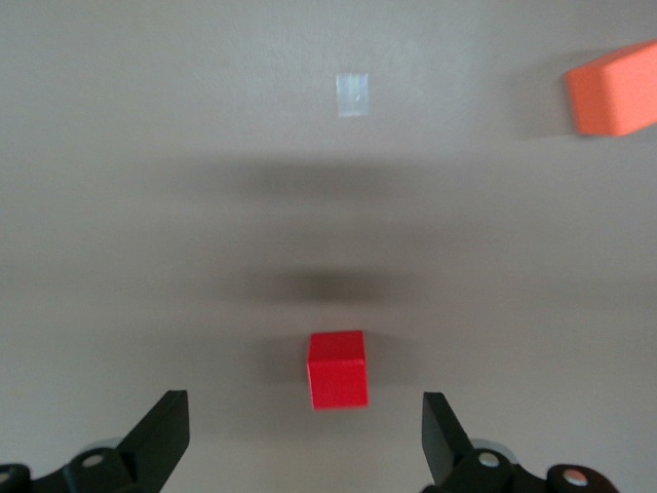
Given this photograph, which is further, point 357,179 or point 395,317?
point 395,317

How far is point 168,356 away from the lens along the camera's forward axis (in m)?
0.382

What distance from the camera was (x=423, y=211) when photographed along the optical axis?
334 mm

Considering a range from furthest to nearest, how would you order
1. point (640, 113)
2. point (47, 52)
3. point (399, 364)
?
point (399, 364) > point (47, 52) > point (640, 113)

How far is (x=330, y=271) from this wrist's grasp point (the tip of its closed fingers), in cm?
19.4

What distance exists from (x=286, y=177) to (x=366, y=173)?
6.6cm

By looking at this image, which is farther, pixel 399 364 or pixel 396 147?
pixel 399 364

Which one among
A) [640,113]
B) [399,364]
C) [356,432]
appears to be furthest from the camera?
[356,432]

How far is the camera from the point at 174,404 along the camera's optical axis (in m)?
0.137

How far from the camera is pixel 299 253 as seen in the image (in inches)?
13.67

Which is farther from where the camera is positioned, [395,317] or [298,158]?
[395,317]

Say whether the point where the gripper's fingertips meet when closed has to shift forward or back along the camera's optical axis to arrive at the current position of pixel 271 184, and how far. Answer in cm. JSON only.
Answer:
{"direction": "forward", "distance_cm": 16.4}

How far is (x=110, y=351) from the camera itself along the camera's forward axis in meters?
0.381

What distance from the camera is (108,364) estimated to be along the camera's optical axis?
385 millimetres

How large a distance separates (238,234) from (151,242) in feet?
0.254

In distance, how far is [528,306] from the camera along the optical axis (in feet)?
1.184

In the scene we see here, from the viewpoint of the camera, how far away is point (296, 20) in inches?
11.43

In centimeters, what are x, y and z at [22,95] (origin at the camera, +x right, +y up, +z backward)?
(-24.2, 12.2, -30.8)

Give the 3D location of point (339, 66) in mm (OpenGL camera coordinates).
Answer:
(6, 140, -300)

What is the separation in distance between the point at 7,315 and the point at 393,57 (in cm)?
41.3

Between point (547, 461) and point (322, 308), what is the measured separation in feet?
0.973

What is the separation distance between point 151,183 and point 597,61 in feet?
1.163

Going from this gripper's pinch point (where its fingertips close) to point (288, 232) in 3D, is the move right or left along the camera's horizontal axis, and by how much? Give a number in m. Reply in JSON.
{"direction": "left", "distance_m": 0.026}

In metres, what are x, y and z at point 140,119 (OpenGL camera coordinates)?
(-0.152, 0.104, -0.313)

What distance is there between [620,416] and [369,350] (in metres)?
0.267

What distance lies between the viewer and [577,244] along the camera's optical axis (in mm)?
342

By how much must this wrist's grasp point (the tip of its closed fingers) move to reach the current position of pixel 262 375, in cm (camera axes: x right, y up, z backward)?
(-5.7, -5.9, -22.3)
